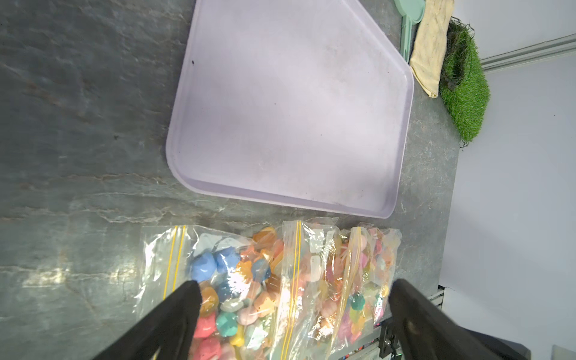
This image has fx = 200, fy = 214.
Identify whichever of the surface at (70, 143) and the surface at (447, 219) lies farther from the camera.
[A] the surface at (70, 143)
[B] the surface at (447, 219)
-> [B] the surface at (447, 219)
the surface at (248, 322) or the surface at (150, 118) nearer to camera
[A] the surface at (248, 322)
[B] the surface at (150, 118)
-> [B] the surface at (150, 118)
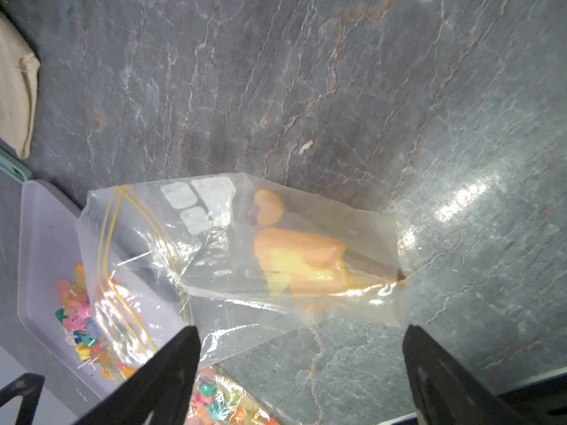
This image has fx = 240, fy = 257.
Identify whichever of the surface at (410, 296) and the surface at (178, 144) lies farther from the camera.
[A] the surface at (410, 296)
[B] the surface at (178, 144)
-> [B] the surface at (178, 144)
